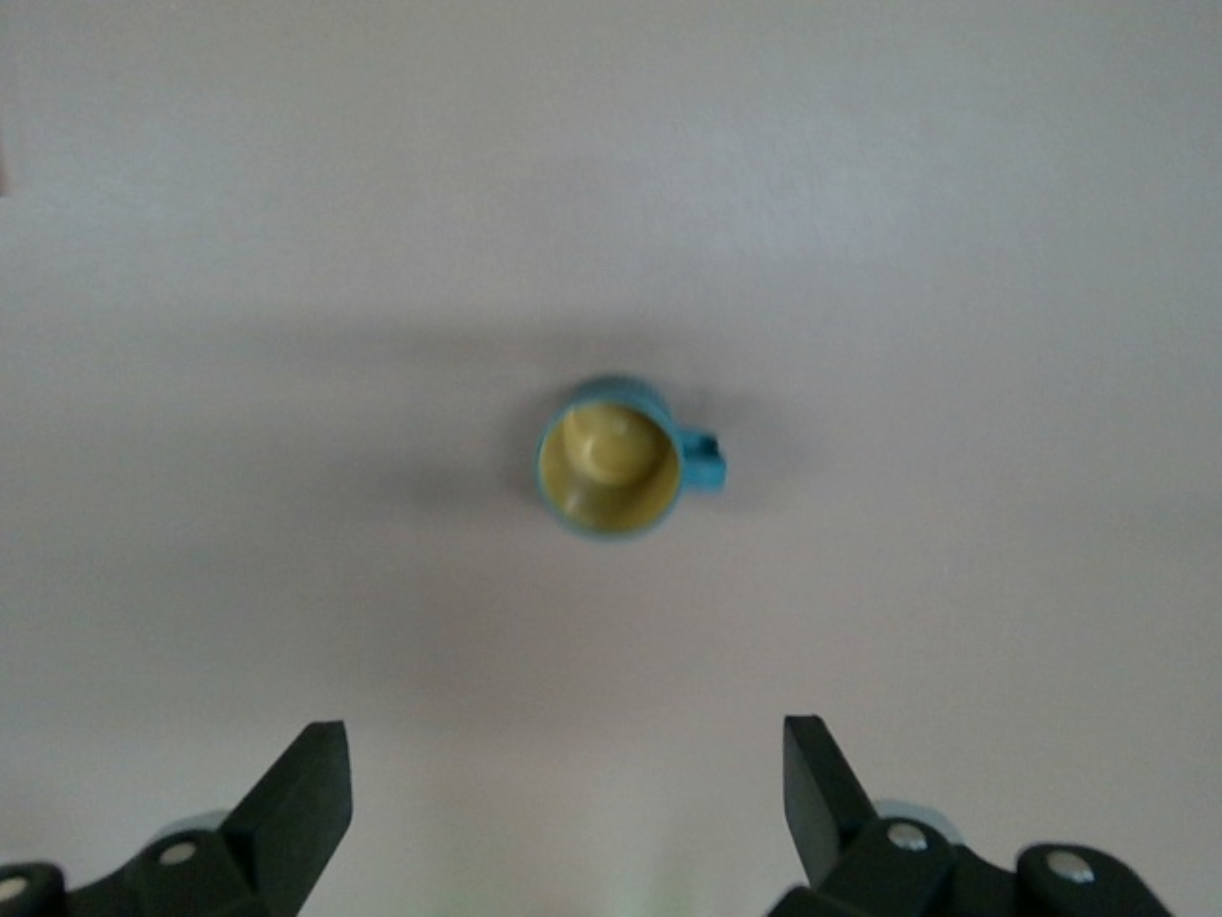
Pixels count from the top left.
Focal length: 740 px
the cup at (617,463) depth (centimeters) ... 49.1
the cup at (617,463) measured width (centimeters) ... 9.5
